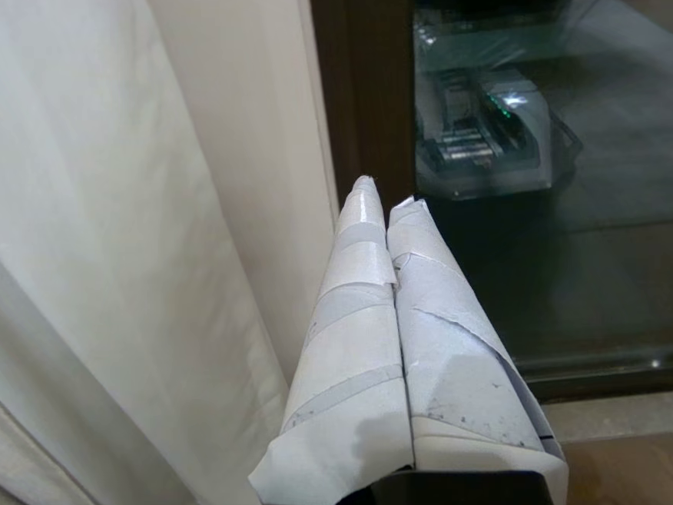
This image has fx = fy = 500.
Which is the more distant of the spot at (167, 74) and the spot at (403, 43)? the spot at (403, 43)
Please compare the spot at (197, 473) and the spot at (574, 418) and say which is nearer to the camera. the spot at (197, 473)
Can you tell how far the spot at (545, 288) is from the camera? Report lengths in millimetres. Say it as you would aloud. eight hundred sixty-six millimetres
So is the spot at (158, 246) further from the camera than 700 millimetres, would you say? no
